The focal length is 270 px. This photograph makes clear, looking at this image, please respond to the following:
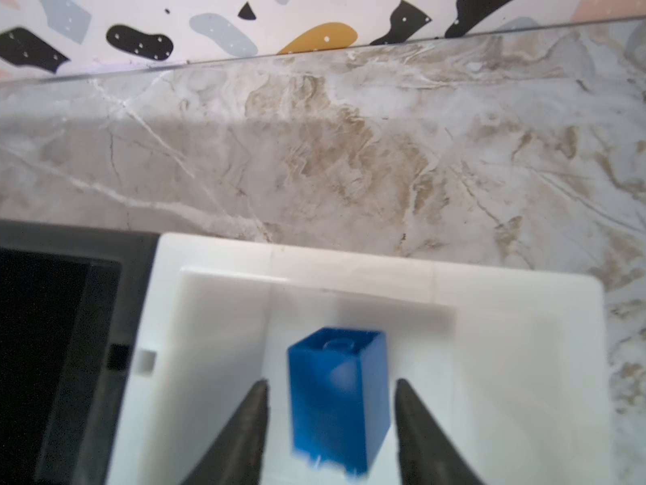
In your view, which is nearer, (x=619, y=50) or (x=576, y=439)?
(x=576, y=439)

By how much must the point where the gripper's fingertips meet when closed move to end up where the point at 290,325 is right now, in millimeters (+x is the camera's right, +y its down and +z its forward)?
(-20, -8, 53)

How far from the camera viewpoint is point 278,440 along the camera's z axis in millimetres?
139

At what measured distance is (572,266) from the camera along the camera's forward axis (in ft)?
0.44

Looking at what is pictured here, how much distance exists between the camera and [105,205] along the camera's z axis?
18.7 centimetres

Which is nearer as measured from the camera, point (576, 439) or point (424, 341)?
point (576, 439)

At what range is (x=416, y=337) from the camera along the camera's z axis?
0.460ft

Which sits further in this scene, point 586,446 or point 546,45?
point 546,45

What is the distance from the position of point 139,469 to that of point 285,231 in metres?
0.11

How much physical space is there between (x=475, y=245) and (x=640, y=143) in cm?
10.0

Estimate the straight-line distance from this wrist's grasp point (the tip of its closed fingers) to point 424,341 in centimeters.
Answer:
6.8

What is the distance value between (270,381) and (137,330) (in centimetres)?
8.2

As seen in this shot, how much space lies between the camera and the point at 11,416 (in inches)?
5.70

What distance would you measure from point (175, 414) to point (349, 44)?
22.9 cm

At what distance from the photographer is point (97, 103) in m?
0.20

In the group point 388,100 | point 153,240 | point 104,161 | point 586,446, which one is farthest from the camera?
point 104,161

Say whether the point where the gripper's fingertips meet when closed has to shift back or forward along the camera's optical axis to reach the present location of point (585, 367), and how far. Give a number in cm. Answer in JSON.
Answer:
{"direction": "back", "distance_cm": 3.3}

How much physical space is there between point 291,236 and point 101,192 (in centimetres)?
13.8

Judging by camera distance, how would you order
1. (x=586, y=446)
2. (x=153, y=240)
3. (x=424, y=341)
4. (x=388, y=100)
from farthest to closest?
(x=388, y=100), (x=424, y=341), (x=153, y=240), (x=586, y=446)

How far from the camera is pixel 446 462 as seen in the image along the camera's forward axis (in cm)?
6.0

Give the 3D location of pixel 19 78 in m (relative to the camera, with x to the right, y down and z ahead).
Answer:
(-0.268, -0.136, 0.248)

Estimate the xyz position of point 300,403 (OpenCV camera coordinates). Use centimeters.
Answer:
(-0.8, 5.6, 10.2)

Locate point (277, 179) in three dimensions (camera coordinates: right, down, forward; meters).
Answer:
(-0.028, -0.036, 0.169)

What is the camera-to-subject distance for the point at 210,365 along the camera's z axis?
0.321 ft

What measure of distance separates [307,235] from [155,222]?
3.96 inches

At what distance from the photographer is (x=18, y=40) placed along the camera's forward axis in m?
0.21

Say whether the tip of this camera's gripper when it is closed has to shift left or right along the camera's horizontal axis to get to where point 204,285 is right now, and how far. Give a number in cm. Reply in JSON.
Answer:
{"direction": "left", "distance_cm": 4.0}
